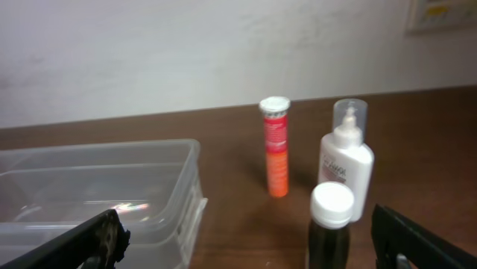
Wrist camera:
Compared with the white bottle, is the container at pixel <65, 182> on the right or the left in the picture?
left
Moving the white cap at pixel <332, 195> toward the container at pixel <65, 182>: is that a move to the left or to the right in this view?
left
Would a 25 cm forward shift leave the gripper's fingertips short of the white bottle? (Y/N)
N
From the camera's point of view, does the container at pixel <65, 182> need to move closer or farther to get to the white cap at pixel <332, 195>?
closer
